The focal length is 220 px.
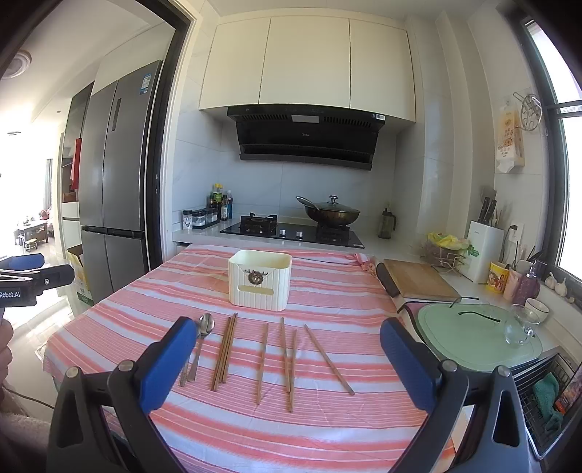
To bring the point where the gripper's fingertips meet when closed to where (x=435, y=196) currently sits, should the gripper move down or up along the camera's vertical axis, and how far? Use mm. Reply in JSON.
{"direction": "up", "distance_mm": 315}

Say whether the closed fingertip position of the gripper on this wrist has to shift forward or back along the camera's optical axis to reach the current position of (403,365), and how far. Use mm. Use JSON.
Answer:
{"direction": "back", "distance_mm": 47}

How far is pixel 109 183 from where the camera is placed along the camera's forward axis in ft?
3.373

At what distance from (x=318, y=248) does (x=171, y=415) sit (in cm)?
88.0

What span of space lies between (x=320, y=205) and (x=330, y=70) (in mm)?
802

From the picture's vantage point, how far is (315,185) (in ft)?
4.887

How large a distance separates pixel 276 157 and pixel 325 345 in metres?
1.257

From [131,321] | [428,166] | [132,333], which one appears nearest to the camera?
[132,333]

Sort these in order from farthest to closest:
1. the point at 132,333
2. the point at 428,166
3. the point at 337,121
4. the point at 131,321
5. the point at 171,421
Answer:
the point at 337,121 > the point at 428,166 > the point at 131,321 > the point at 132,333 > the point at 171,421

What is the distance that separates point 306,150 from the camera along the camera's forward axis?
4.332 feet

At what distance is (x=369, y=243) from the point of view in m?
1.196

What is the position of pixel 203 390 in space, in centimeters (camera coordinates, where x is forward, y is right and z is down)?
(30.5, -14.2, 23.6)

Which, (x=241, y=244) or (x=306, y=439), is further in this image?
(x=241, y=244)

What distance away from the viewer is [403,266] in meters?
0.775

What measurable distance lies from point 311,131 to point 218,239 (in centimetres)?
84.4

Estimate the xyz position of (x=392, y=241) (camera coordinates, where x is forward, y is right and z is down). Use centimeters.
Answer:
(131.9, 67.5, -6.8)

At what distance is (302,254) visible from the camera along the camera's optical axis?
0.983m

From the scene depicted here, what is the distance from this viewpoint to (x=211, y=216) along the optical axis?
133.6cm

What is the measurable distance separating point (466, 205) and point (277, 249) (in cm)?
92.7

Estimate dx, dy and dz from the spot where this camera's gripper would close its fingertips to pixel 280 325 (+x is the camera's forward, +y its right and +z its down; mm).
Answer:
(396, -16, 143)

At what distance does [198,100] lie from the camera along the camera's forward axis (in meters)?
1.045

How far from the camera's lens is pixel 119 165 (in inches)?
38.79

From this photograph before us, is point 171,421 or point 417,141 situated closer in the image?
point 171,421

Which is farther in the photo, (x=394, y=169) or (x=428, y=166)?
(x=394, y=169)

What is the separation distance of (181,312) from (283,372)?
31.6 centimetres

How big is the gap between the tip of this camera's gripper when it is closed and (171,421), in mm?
293

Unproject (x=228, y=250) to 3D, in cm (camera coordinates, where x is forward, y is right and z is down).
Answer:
(101.1, -27.3, -0.5)
